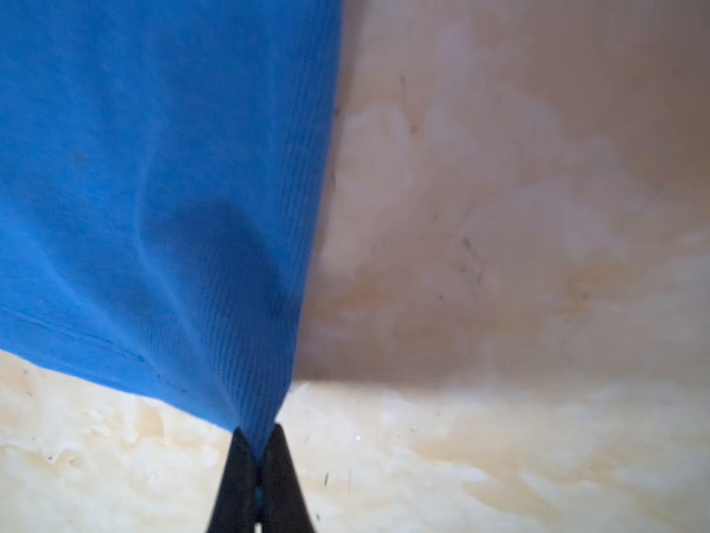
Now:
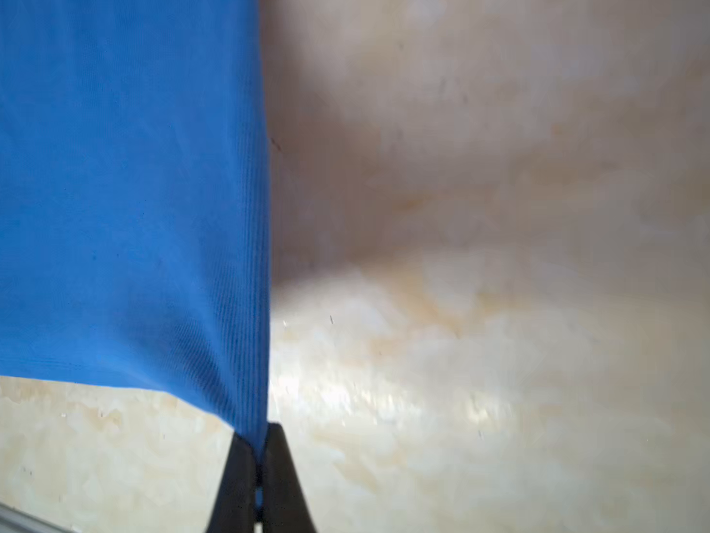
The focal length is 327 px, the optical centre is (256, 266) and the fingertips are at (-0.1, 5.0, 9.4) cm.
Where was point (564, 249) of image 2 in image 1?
out of view
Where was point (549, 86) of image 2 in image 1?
out of view
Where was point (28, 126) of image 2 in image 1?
out of view
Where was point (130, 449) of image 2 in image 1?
[108, 494]
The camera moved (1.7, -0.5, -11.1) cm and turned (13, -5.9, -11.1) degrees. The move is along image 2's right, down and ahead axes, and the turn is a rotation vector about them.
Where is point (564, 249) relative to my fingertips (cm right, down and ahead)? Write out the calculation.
Same point in image 1: out of view, so can't triangulate
Depth by eye ≈ 14.2 cm
Right of the camera = (x - centre x) · depth / focal length = (564 - 256) · 14.2 / 327 = 13.4 cm
Down from the camera = (y - centre y) · depth / focal length = (249 - 266) · 14.2 / 327 = -0.7 cm
From the fingertips = (right, down, depth) - fingertips = (13.4, -0.7, 14.2) - (-0.1, 5.0, 9.4) = (13.5, -5.7, 4.8) cm
Is that point where the fingertips would close? no
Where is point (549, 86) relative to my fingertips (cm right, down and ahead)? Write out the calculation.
Same point in image 1: out of view, so can't triangulate
Depth by eye ≈ 13.9 cm
Right of the camera ≈ 12.6 cm
Down from the camera ≈ -7.2 cm
From the fingertips = (right, down, depth) - fingertips = (12.6, -7.2, 13.9) - (-0.1, 5.0, 9.4) = (12.7, -12.2, 4.5) cm
Is that point where the fingertips would close? no
